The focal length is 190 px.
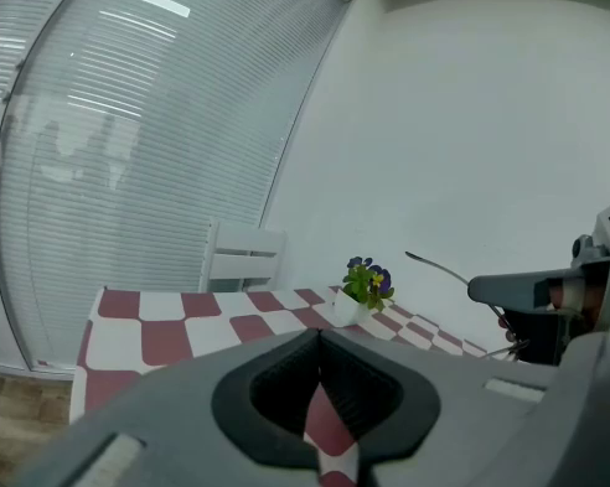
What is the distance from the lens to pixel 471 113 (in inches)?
18.23

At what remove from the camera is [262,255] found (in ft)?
2.870

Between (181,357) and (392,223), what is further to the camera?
(392,223)

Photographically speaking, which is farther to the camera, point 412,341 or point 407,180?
point 407,180

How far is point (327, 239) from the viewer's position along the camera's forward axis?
90.4 cm

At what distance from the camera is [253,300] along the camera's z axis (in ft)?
1.264

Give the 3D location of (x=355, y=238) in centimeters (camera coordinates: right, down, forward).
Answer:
(22.0, -2.2, 80.0)

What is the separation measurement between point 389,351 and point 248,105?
0.852 meters

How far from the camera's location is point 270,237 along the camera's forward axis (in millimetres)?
851

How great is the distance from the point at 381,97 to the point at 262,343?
110.2 centimetres

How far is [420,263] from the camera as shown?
594 millimetres

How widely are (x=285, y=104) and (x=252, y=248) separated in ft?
2.144

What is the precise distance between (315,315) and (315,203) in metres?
0.695

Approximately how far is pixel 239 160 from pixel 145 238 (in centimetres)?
46.0

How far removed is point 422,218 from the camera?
0.603 metres

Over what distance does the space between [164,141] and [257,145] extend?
0.353 meters

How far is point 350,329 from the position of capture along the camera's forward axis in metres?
0.379

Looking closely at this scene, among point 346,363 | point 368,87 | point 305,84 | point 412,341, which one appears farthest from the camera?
point 368,87

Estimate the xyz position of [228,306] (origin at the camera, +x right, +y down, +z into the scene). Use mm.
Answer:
(-145, 120, 336)

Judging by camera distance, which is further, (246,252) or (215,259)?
(246,252)

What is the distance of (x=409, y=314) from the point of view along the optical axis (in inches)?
21.78

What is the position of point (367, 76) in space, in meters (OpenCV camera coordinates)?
(0.340, -0.957, 0.811)

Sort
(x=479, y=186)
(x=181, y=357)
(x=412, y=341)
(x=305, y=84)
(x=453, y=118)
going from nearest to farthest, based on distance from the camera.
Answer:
(x=181, y=357) < (x=412, y=341) < (x=479, y=186) < (x=453, y=118) < (x=305, y=84)
